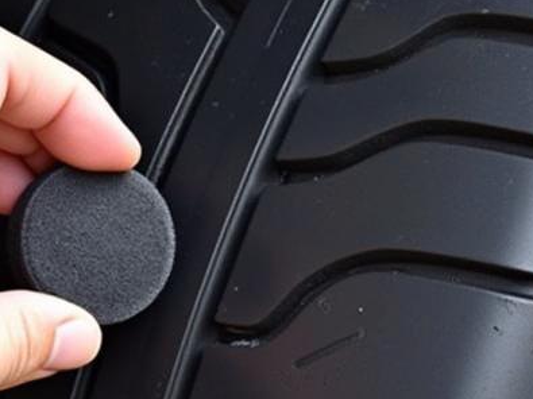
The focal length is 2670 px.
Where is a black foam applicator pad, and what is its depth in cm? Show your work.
Position in the image: (93, 241)
Endpoints: (12, 213), (170, 267)
Size in the image = √((170 - 12)² + (267 - 213)²) = 167 px
Actual size ≈ 3.8 cm
Depth = focal length × actual size / size in the image = 2670 × 3.8 / 167 = 60.8 cm
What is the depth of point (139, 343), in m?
0.608
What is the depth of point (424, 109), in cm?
59.5
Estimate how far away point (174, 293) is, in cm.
60.6
